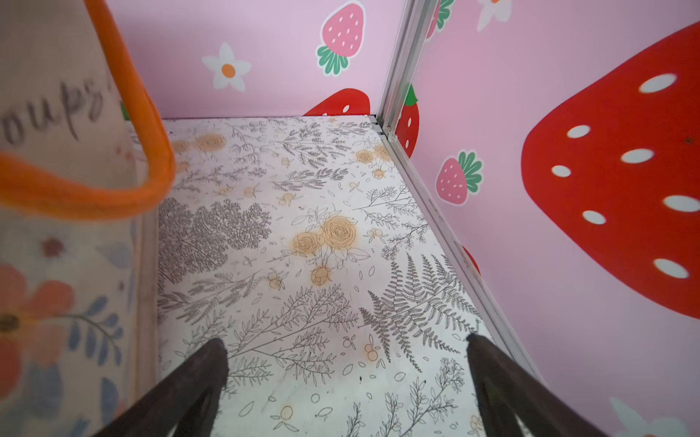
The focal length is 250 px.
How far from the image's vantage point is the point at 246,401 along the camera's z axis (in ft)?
0.62

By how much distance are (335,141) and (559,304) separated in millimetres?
332

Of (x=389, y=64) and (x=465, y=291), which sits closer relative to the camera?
(x=465, y=291)

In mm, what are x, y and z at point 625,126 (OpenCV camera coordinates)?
(210, -61, 184)

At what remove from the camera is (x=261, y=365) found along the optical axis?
0.20 meters

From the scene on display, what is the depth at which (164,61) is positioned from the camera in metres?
0.33

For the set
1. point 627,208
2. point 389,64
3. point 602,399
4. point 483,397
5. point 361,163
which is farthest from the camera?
point 389,64

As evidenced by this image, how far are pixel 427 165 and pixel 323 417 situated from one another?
354 mm

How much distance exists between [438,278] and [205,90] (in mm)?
415

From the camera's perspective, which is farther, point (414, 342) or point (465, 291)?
point (465, 291)

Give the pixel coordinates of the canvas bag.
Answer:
[67,264]

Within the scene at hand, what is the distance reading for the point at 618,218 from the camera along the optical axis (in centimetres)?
19.2

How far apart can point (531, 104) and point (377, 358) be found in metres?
0.28

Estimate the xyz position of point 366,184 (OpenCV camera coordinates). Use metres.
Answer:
(0.030, -0.039, 0.346)

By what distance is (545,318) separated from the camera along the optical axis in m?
0.25

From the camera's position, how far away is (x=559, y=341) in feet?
0.79

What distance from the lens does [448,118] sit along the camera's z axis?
357 mm

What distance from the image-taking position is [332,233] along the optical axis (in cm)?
29.0
